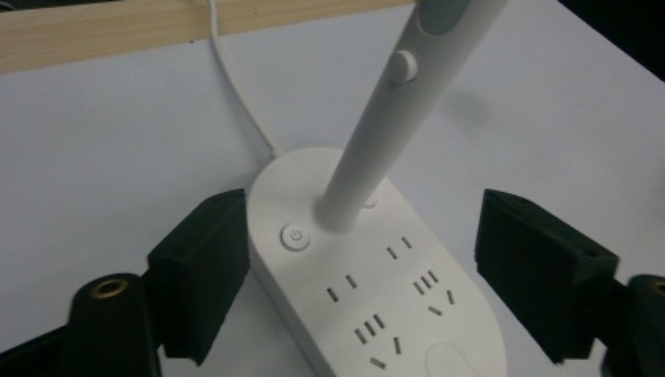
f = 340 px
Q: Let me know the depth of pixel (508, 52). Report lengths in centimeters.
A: Around 41.5 centimetres.
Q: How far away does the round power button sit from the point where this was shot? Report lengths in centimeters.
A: 18.3 centimetres from the camera.
